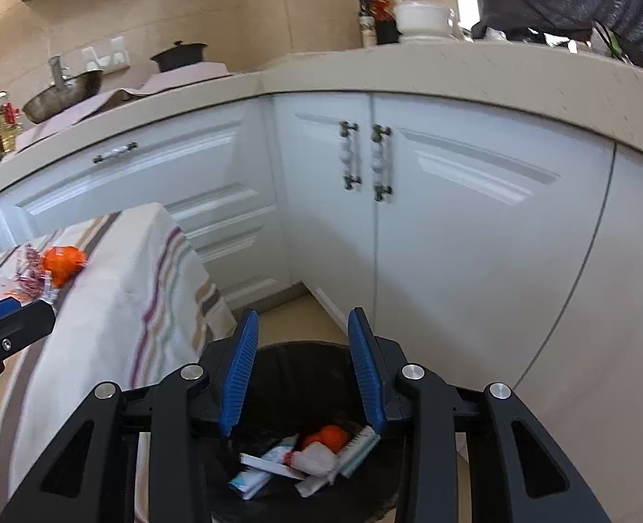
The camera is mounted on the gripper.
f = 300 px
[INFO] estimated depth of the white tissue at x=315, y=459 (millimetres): 315
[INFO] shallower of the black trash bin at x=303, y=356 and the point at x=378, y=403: point at x=378, y=403
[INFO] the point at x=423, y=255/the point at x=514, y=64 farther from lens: point at x=423, y=255
